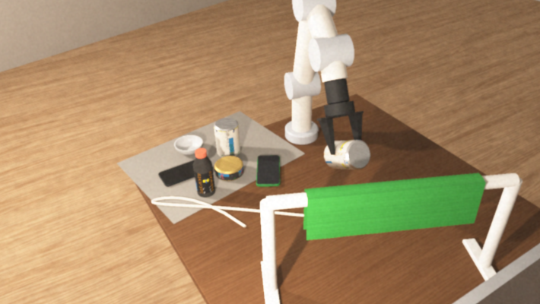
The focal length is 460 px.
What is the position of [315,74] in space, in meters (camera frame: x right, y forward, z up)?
(0.138, 1.394, 0.238)

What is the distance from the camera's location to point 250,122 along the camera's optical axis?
160.9cm

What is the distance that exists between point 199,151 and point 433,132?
1990 millimetres

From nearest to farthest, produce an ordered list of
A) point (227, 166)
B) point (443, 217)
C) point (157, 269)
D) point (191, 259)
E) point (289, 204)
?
point (289, 204) < point (443, 217) < point (191, 259) < point (227, 166) < point (157, 269)

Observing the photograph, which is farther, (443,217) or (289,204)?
(443,217)

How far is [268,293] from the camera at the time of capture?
101.7cm

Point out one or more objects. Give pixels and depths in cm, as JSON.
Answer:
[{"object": "phone", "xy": [268, 170], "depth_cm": 137.5}, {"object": "bottle", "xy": [204, 174], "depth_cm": 125.0}, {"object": "can", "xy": [227, 137], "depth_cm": 139.0}]

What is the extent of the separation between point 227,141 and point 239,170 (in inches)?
4.30

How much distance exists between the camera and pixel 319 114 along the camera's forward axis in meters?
1.645

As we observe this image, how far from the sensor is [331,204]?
876 millimetres

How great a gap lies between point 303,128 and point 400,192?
0.640 m

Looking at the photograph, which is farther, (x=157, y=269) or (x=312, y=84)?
(x=157, y=269)

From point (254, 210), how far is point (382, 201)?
17.50 inches

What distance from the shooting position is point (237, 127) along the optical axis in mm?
1400

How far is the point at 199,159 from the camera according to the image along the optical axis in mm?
1235

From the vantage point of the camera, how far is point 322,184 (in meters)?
1.331

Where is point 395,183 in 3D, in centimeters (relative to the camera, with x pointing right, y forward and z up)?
(24.5, 89.0, -6.2)

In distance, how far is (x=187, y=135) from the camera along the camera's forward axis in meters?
1.498
